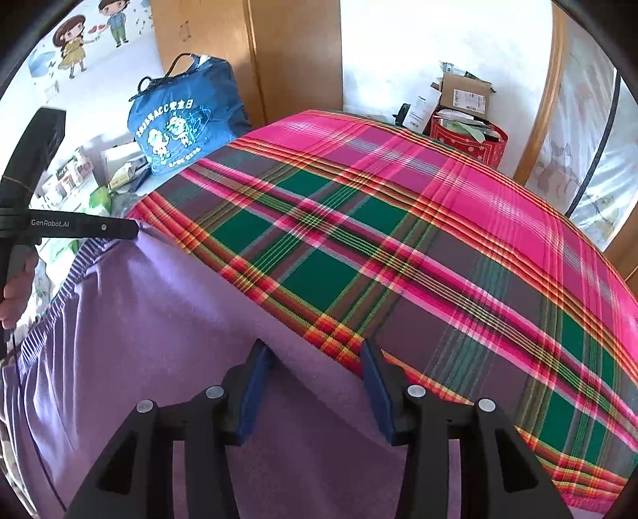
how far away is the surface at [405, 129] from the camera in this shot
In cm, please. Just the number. 28.7
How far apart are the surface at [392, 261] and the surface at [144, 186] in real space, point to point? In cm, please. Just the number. 64.6
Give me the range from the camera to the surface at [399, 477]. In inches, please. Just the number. 3.5
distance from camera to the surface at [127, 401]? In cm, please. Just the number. 10.8
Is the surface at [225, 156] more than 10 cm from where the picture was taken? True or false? True.
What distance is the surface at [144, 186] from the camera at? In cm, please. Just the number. 49.5
